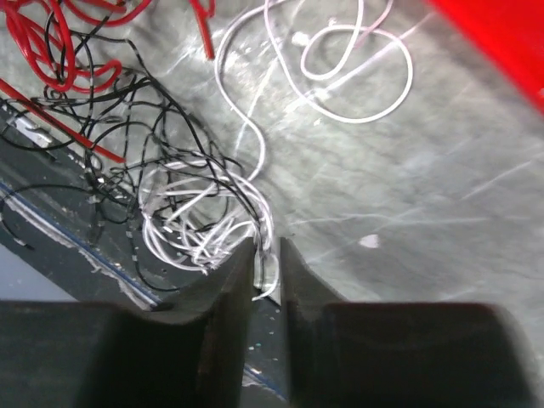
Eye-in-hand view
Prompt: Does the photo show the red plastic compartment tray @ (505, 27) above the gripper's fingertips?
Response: Yes.

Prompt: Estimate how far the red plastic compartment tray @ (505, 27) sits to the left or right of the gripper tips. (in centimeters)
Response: That's 7.4 cm to the right.

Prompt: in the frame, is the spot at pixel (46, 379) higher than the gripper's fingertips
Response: No.

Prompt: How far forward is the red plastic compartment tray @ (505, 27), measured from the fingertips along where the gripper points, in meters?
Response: It's 0.024 m.

